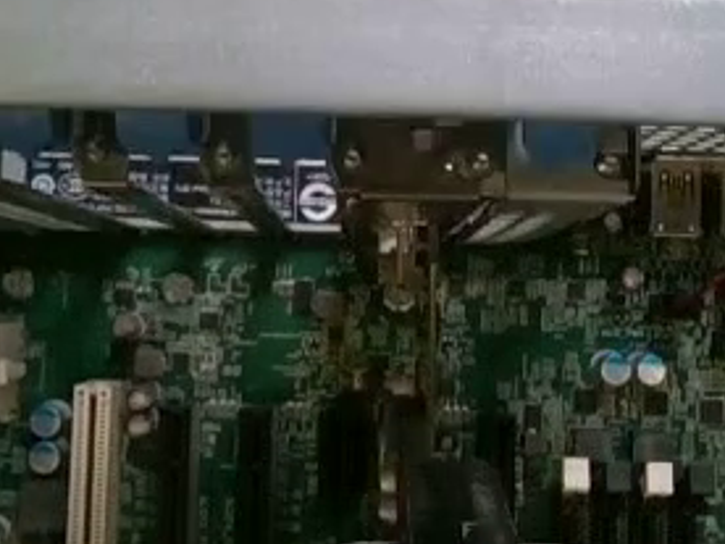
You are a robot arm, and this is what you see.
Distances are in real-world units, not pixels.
Operator: Pixel (705, 505) to pixel (392, 74), how far?
Robot: around 0.189 m
Operator: If you measured from the camera, would pixel (303, 453) or pixel (392, 74) be closer?
Robot: pixel (392, 74)
Operator: What depth does the camera see pixel (705, 505) at?
Robot: around 0.268 m
Operator: Can you tell if pixel (277, 77) is closer to the camera than pixel (277, 353)? Return a boolean.
Robot: true
Operator: Looking at this photo, is pixel (694, 453) or pixel (411, 156) farther from where the picture was taken?
Robot: pixel (694, 453)
Operator: how far away is pixel (277, 77) from pixel (277, 353)
Robot: around 0.157 m
Operator: distance from pixel (411, 156) to pixel (694, 453)?
Robot: around 0.148 m
